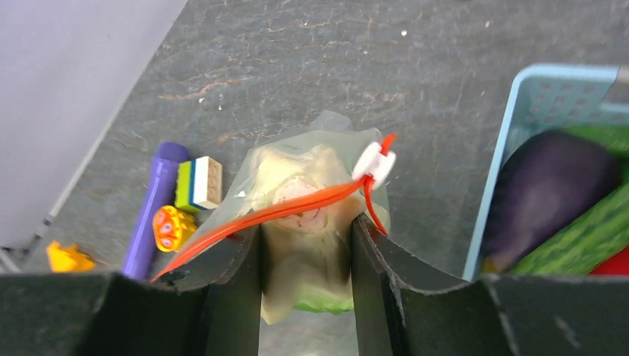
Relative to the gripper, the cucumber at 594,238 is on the right.
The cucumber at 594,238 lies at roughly 8.1 inches from the camera.
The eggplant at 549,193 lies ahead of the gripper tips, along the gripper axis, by 2.4 inches.
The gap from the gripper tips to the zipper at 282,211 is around 1.2 inches.
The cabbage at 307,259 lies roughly 1.1 inches from the fingertips.
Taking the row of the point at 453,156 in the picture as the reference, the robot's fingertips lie below it.
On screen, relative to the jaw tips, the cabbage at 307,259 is lower.
